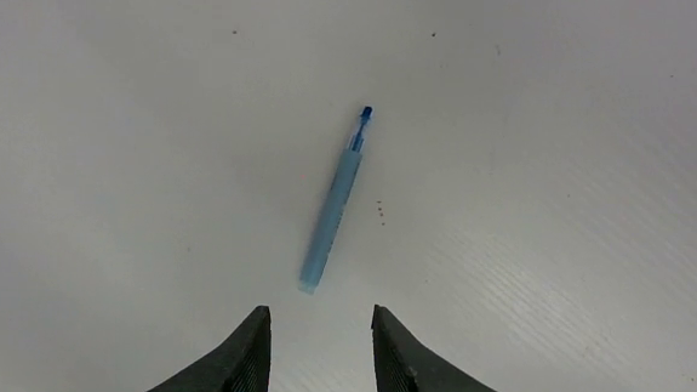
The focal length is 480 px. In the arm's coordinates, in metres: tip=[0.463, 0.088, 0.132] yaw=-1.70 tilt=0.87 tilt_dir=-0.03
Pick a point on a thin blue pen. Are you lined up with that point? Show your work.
Thin blue pen: pixel (330, 219)
Spot straight below the gripper: (347, 289)
Gap right in the image ~ -0.009 m
Gap up in the image ~ 0.039 m
Image right, in the arm's axes = (cos(yaw), sin(yaw)) = (cos(-1.70), sin(-1.70)) = (-0.129, -0.992)
Image up, in the arm's axes = (-sin(yaw), cos(yaw)) = (0.992, -0.129)
Move = gap right * image right + gap up * image up = -0.009 * (-0.129, -0.992) + 0.039 * (0.992, -0.129) = (0.040, 0.004) m
Goal = tip + move = (0.463, 0.088) + (0.040, 0.004) = (0.503, 0.092) m
Distance to move = sqrt(0.040**2 + 0.004**2) = 0.040 m
Lined up (within 0.02 m)? 0.040 >= 0.02, so no
